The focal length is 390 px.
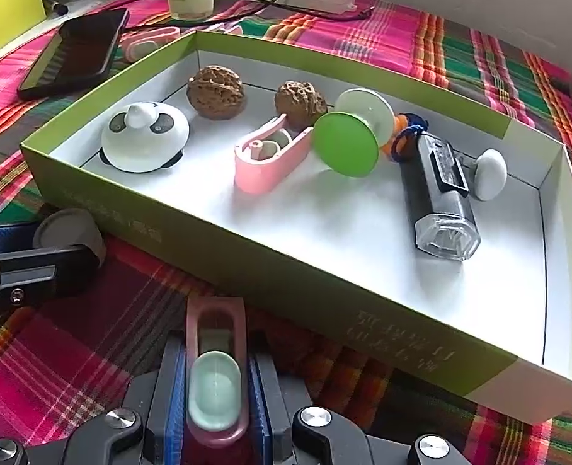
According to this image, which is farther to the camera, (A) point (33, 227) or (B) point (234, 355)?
(A) point (33, 227)

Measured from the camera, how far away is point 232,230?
112 millimetres

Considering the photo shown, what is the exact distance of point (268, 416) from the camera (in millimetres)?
78

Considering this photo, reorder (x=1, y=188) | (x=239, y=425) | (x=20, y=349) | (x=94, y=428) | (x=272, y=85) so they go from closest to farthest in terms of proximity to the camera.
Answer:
(x=94, y=428), (x=239, y=425), (x=20, y=349), (x=1, y=188), (x=272, y=85)

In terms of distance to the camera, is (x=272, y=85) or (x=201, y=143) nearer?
(x=201, y=143)

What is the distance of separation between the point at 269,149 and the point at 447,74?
0.675 ft

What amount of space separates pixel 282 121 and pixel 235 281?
9.4 cm

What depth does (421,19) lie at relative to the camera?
0.40m

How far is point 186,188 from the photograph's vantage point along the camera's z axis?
0.17m

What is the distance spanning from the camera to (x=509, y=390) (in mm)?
102

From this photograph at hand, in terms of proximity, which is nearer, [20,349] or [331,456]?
[331,456]

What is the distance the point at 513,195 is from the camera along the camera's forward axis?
0.19m

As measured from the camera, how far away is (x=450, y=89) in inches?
10.36

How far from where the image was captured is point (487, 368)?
0.330 ft

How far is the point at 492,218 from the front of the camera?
17.7 cm

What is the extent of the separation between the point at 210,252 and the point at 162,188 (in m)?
0.06

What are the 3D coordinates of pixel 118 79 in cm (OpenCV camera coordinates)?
(-8.5, -8.3, 18.1)

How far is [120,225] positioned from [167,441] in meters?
0.10

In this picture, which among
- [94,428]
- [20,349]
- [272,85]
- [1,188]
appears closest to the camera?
[94,428]

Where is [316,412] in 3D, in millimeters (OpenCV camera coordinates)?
(8, 40, 80)

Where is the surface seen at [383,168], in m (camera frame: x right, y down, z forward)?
(0.050, -0.032, 0.193)

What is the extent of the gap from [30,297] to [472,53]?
1.403 feet

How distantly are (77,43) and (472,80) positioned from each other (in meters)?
0.34
